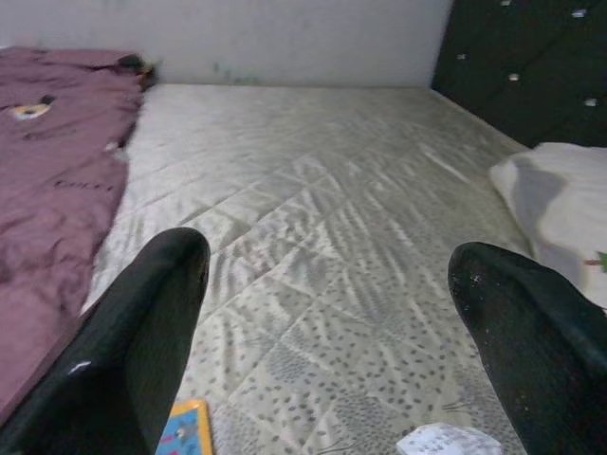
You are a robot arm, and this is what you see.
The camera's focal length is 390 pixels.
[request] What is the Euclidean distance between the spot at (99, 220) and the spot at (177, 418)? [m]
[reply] In the real scene, the spot at (99, 220) and the spot at (177, 418) are separated by 0.387 m, point to point.
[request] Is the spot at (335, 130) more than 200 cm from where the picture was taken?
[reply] no
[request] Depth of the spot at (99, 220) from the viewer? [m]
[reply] From the viewpoint of this photo, the spot at (99, 220) is 0.642 m away.
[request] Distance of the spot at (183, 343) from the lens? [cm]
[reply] The camera is separated from the spot at (183, 343) by 8.7 cm.
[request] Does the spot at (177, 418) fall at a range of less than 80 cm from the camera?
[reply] yes
